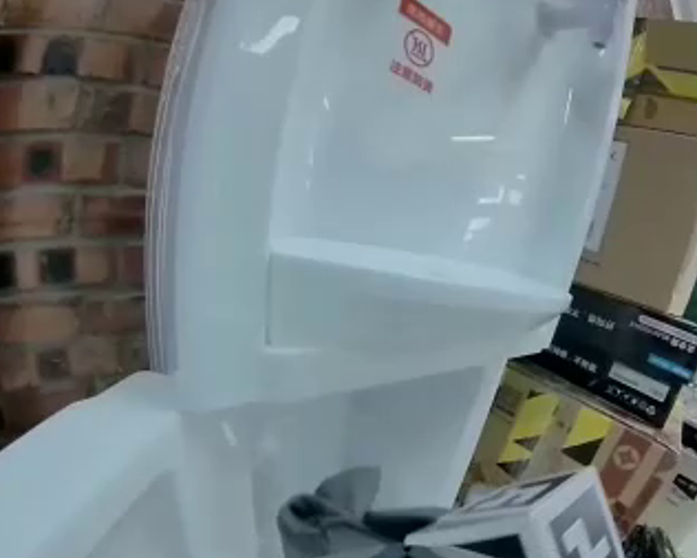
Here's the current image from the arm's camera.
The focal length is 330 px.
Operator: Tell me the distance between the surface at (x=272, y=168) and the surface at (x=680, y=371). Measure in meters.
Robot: 0.507 m
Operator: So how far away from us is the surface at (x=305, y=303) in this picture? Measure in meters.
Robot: 0.111 m
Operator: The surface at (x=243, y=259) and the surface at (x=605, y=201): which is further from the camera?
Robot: The surface at (x=605, y=201)
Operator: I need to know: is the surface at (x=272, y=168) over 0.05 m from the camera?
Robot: Yes
